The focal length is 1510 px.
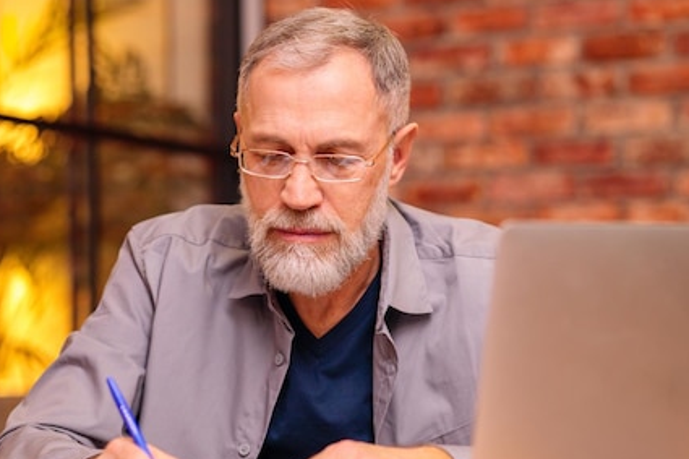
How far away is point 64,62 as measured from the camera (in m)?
3.85

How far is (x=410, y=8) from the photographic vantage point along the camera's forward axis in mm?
4136

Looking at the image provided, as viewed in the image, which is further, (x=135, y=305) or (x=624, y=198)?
(x=624, y=198)

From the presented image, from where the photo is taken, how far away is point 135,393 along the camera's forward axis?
2.03 metres

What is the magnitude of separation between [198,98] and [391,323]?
7.91 ft

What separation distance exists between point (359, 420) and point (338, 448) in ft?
1.76

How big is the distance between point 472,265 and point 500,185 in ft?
5.96

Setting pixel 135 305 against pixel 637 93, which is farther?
pixel 637 93

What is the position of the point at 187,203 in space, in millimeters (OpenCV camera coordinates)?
(-448, -74, 4291)

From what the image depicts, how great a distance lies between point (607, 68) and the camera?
3.89 m

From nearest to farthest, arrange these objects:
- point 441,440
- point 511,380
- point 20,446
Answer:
point 511,380 → point 20,446 → point 441,440

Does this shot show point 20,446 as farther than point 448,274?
No

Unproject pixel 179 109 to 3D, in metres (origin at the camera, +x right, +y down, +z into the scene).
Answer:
(-0.47, -0.34, 4.32)

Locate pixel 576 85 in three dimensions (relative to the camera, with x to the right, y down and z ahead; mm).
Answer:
(600, -373, 3915)

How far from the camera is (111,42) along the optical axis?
4032mm

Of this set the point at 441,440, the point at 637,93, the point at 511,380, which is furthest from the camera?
the point at 637,93

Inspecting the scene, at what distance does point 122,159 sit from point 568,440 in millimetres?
2936

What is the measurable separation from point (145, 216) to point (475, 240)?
2062 mm

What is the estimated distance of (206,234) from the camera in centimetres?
220

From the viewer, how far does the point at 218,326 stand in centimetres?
210

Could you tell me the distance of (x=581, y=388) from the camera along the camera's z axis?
1.25 m

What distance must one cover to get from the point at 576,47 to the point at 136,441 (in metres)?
2.61

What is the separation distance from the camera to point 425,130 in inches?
161
